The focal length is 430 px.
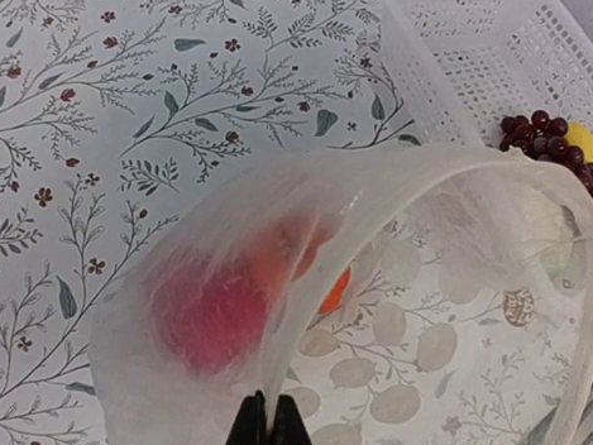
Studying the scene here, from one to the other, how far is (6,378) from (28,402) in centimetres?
2.6

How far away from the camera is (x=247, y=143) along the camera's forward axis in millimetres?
375

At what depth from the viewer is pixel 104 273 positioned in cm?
31.2

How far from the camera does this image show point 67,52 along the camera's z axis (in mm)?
370

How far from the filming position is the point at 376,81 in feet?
1.410

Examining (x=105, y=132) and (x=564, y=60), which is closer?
(x=105, y=132)

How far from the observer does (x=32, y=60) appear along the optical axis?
0.359 metres

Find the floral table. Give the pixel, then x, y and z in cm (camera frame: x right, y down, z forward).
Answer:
(18, 151), at (-24.9, -6.1, 32.7)

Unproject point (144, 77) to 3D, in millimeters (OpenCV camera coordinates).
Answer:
(-144, -137, 376)

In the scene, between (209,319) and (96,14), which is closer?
(209,319)

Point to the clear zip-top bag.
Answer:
[434,156]

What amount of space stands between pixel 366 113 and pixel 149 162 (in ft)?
0.694

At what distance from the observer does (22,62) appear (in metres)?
0.356

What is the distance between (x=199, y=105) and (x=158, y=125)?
0.139ft

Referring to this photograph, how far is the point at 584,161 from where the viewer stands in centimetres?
38.0

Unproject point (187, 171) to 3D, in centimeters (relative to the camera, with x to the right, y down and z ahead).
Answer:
(-9.2, -4.3, 35.5)

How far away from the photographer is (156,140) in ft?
1.174

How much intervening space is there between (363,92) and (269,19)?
0.430 ft

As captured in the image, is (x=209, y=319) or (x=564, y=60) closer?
(x=209, y=319)
